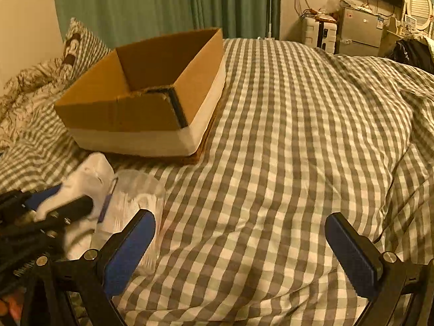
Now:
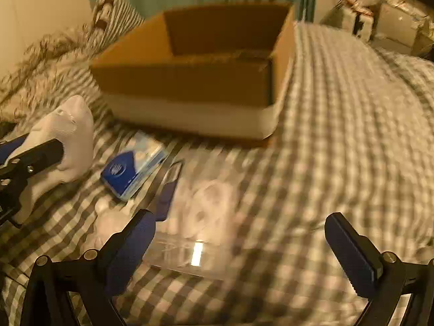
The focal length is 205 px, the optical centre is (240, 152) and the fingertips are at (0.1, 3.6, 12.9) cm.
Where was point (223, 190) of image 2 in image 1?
[151, 201]
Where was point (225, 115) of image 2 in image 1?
[154, 139]
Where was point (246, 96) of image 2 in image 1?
[163, 121]
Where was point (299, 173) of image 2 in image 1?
[216, 183]
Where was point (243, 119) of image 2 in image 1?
[168, 141]
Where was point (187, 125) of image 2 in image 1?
[131, 150]
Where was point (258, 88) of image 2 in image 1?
[168, 114]
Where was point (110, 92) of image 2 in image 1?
[70, 127]
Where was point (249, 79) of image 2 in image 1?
[160, 107]
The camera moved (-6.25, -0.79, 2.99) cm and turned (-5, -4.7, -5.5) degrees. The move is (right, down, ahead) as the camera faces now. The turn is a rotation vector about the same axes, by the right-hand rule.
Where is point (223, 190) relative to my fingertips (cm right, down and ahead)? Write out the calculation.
Same point in image 1: (151, 201)
Lens distortion: too large to triangulate
Depth by eye: about 15.6 cm
Right of the camera = (x - centre x) * depth / focal length = (223 - 240) * 15.6 / 205 = -1.3 cm
Down from the camera = (y - centre y) * depth / focal length = (190 - 152) * 15.6 / 205 = 2.9 cm
Offset = (right, down, depth) - fingertips = (-1.3, 2.9, 15.6) - (0.1, 3.6, 12.9) = (-1.4, -0.7, 2.7) cm
Between the fingers? no
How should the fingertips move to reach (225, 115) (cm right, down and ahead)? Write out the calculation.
Same point in image 1: (154, 139)
Lens distortion: too large to triangulate
Depth by eye: about 18.6 cm
Right of the camera = (x - centre x) * depth / focal length = (225 - 240) * 18.6 / 205 = -1.4 cm
Down from the camera = (y - centre y) * depth / focal length = (115 - 152) * 18.6 / 205 = -3.4 cm
Offset = (right, down, depth) - fingertips = (-1.4, -3.4, 18.6) - (0.1, 3.6, 12.9) = (-1.5, -7.0, 5.7) cm
Between the fingers? no
